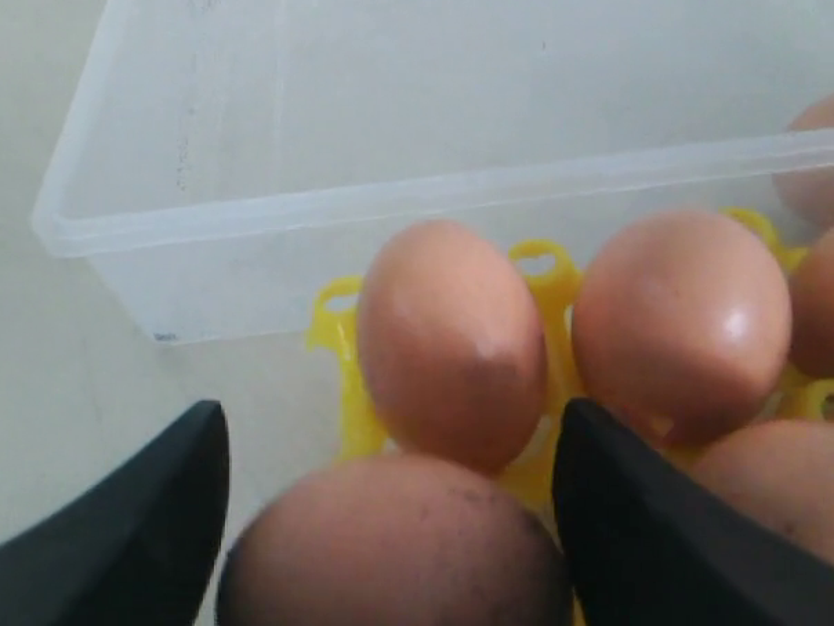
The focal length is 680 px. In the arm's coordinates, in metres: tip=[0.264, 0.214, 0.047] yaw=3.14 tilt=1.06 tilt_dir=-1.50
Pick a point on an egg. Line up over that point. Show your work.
Egg: at (391, 543)
Where the gripper would land: (419, 563)
Offset right in the image: about 0.002 m
Offset up in the image: about -0.024 m (measured in the arm's xy plane; from this camera angle, the point appears above the landing spot)
Image right, in the arm's axes = (cos(yaw), sin(yaw)) = (cos(3.14), sin(3.14)) = (-1.000, 0.002)
Image up, in the arm's axes = (-sin(yaw), cos(yaw)) = (-0.002, -1.000)
Move = offset right * image right + offset up * image up = 0.002 * (-1.000, 0.002) + (-0.024) * (-0.002, -1.000) = (-0.002, 0.024) m
New position = tip + move = (0.264, 0.214) + (-0.002, 0.024) = (0.262, 0.238) m
Length of the move = sqrt((-0.002)^2 + 0.024^2) = 0.024 m
Already lined up (within 0.02 m)? 0.024 >= 0.02, so no
